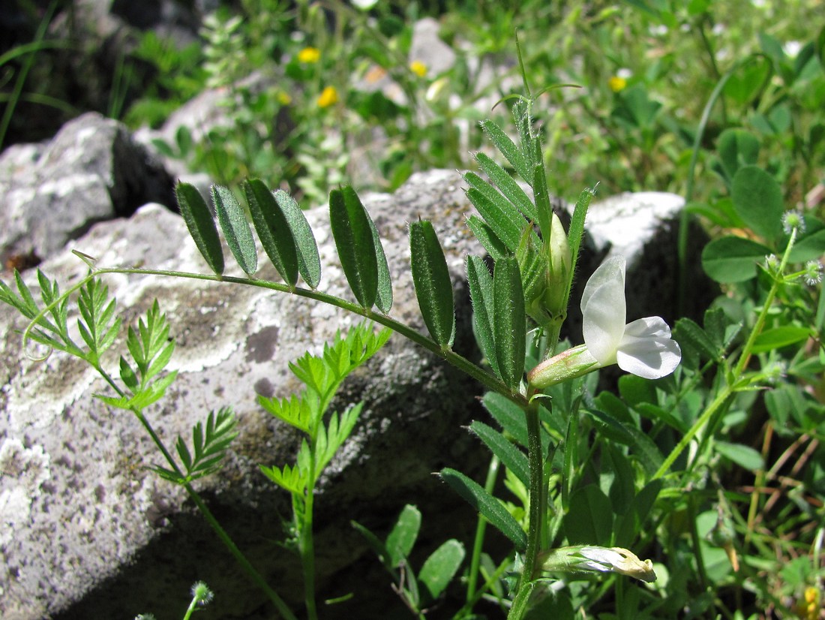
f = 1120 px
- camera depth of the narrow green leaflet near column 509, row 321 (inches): 6.9
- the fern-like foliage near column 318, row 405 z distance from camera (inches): 8.7
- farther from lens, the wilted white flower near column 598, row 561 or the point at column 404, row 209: point at column 404, row 209
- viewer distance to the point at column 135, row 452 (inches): 9.9
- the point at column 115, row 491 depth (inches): 9.8
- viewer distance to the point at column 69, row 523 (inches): 9.8
